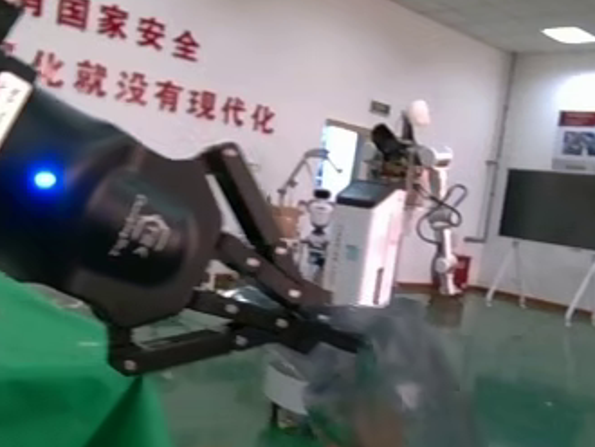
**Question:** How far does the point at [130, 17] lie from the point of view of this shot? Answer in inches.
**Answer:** Roughly 245.0 inches.

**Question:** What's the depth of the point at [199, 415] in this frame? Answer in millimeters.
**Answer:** Close to 3346 millimeters.

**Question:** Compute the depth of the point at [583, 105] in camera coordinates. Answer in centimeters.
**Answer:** About 767.7 centimeters.

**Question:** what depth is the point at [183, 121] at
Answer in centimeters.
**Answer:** I'd say 652.7 centimeters.

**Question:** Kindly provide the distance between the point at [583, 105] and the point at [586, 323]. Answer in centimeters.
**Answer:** Approximately 242.9 centimeters.

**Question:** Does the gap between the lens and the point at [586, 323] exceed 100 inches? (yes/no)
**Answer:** Yes.

